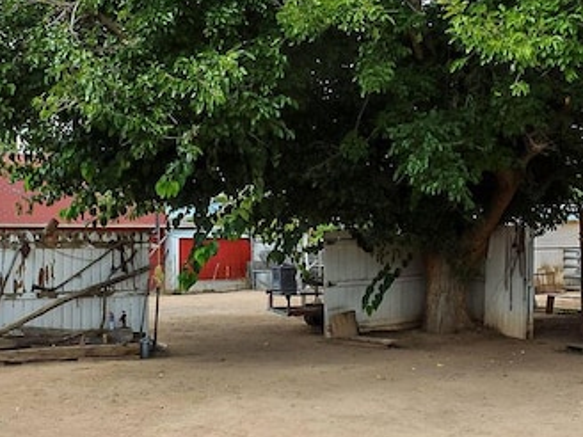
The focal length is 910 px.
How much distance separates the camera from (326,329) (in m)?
15.3

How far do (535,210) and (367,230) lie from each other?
3.13 meters

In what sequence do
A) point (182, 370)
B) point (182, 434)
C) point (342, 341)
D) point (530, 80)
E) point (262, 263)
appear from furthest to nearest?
point (262, 263) → point (342, 341) → point (182, 370) → point (530, 80) → point (182, 434)

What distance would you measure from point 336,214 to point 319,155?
3.85ft

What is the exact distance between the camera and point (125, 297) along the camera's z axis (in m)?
13.9

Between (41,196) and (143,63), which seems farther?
(41,196)

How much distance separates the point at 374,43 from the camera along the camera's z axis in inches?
390

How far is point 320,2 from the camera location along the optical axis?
8787 millimetres

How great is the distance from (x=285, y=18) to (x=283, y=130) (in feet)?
5.37

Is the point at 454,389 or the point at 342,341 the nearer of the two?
the point at 454,389

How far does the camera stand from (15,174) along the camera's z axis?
493 inches

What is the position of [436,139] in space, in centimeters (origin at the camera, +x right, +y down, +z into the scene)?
(167, -91, 1037)

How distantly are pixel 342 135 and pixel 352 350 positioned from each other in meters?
3.26

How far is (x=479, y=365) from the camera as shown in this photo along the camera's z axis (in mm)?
12140

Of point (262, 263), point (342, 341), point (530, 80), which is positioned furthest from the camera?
point (262, 263)

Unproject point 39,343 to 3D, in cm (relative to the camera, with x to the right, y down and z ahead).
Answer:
(-358, 178, 1318)

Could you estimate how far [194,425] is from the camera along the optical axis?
868 cm

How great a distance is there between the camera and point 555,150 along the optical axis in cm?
1354

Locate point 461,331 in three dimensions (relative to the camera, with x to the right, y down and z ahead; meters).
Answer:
(2.84, 1.89, 15.17)

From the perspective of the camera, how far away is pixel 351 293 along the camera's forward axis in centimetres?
1553

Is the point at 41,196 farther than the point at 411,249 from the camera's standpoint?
No

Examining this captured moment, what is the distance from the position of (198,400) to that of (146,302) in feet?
13.8

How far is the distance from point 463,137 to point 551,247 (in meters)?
18.2
